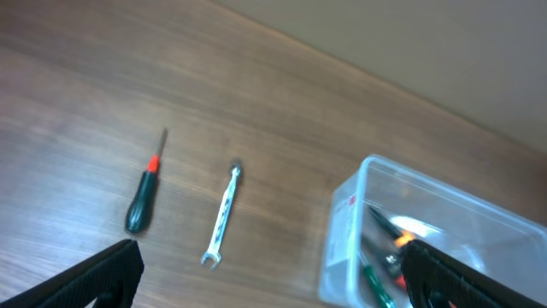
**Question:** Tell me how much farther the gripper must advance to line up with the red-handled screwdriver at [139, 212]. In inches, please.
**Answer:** 7.3 in

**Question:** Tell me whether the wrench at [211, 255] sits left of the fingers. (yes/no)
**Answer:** yes

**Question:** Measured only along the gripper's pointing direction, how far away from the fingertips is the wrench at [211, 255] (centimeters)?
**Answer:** 17.6 cm

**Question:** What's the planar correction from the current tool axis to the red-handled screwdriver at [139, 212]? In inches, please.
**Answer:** left: 6.1 in, down: 5.0 in

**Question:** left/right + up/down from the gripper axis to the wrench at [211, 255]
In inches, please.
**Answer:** left: 3.0 in, down: 7.2 in

